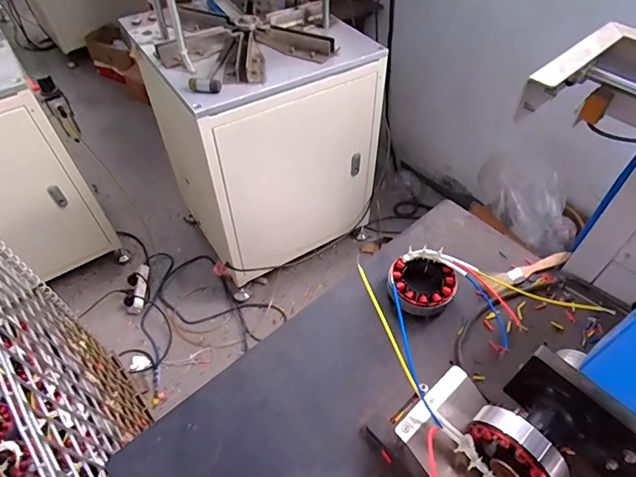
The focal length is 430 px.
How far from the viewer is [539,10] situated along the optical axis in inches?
47.55

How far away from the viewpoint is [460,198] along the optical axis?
5.710 ft

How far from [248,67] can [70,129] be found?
26.19 inches

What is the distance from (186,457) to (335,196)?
3.359ft

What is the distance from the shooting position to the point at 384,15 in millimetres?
1598

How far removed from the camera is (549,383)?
0.405 metres

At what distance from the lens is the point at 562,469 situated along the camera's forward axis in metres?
0.372

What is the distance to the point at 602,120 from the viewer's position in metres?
0.442

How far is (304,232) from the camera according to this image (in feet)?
4.684

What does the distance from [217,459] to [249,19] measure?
1.063m

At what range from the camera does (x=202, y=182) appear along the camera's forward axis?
1482 millimetres

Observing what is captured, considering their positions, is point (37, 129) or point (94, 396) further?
point (37, 129)

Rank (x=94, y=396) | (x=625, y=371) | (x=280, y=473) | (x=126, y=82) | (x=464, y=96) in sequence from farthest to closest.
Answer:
(x=126, y=82) > (x=464, y=96) > (x=94, y=396) > (x=280, y=473) > (x=625, y=371)

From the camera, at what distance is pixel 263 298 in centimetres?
151.2

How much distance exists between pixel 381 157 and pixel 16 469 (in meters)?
1.381

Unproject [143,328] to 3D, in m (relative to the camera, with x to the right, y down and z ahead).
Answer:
(-0.573, 0.296, 1.420)

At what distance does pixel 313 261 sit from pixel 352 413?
1.056m

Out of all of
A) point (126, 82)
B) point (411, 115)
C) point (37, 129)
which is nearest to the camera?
point (37, 129)

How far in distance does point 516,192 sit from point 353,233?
1.881 ft

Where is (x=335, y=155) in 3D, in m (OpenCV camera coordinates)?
(0.051, -0.246, 1.285)

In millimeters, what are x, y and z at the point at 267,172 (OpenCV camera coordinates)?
(-138, -181, 1195)

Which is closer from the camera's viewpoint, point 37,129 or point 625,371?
point 625,371
